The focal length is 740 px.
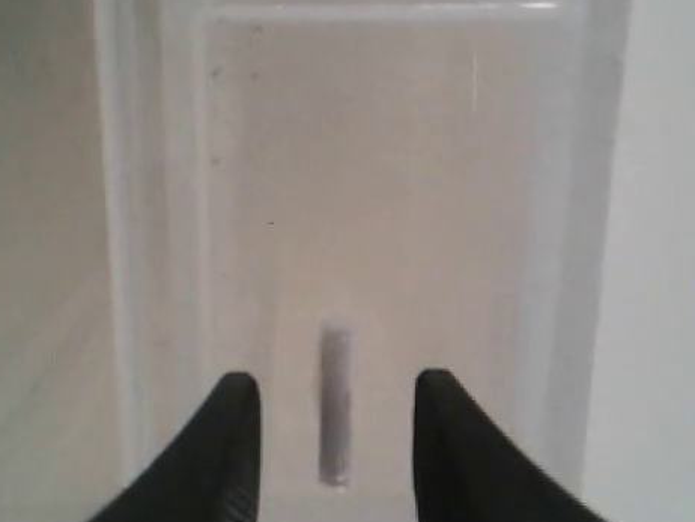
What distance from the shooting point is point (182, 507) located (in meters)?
0.080

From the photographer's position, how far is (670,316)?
0.159 metres

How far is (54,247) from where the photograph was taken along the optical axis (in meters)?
0.149

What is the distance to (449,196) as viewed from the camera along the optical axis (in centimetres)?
15.0

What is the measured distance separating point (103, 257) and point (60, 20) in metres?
0.046

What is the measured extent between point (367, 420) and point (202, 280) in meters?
0.048

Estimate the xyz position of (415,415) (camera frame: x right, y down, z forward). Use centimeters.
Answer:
(1.0, 2.3, 11.1)

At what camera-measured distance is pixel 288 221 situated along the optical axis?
0.152m

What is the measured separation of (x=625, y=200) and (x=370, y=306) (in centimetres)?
5.6

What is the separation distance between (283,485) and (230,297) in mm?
48

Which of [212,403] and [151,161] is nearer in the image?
[212,403]

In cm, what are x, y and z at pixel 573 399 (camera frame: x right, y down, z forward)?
(4.8, 2.9, 16.1)

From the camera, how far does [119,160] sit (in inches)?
5.71

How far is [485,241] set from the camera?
5.96 inches

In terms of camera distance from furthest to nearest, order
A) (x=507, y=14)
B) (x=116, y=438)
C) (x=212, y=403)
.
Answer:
(x=116, y=438), (x=507, y=14), (x=212, y=403)

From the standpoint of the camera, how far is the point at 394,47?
5.61 inches

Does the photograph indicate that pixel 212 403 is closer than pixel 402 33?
Yes

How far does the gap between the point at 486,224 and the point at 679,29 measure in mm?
52

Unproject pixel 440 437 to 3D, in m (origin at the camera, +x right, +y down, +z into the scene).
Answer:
(0.012, 0.022, 0.096)

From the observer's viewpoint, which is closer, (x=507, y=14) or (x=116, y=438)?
(x=507, y=14)

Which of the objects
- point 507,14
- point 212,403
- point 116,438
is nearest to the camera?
point 212,403

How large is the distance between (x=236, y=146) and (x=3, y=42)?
47mm

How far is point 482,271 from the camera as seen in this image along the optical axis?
153 mm
